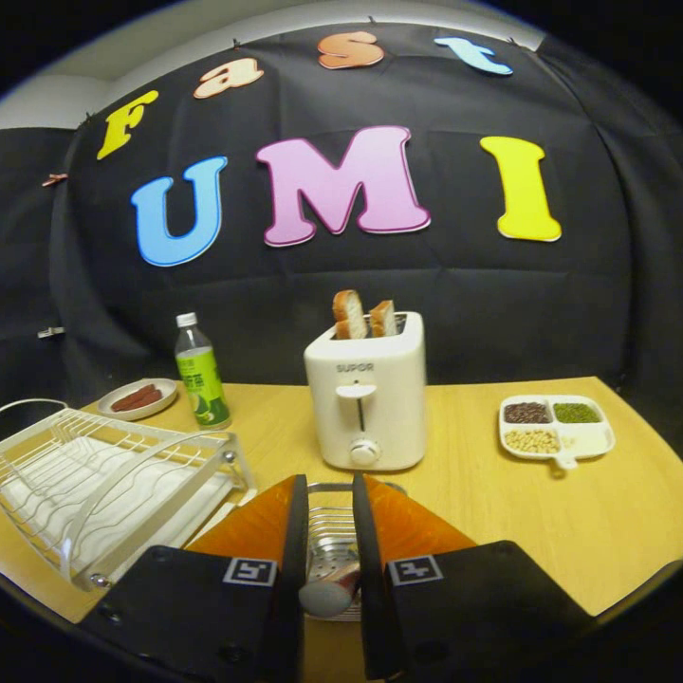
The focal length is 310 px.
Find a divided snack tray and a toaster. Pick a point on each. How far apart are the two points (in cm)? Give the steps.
Divided snack tray: at (583, 439), depth ≈ 27.0 cm
Toaster: at (364, 371), depth ≈ 28.3 cm
Offset across the image ≈ 29.3 cm
Depth offset = 28.3 - 27.0 = 1.3 cm
Straight-line distance = √(offset across the image² + depth offset²) = √(29.3² + 1.3²) = 29.3 cm
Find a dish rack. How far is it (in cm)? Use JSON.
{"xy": [94, 485], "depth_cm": 29.0}
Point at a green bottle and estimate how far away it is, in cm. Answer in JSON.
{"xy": [195, 354], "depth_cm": 42.6}
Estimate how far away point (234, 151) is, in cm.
55.5
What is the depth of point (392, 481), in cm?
30.8
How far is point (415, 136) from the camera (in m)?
0.48
